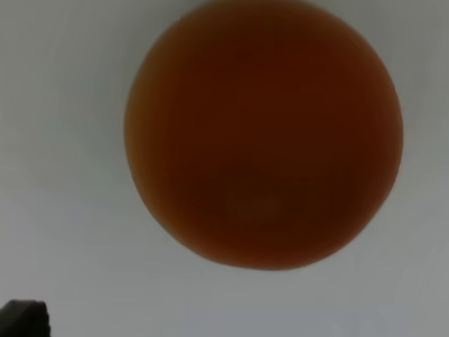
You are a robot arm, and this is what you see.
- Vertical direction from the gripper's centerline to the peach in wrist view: up
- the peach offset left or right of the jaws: 0.2 centimetres to the left
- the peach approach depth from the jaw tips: 2.9 centimetres
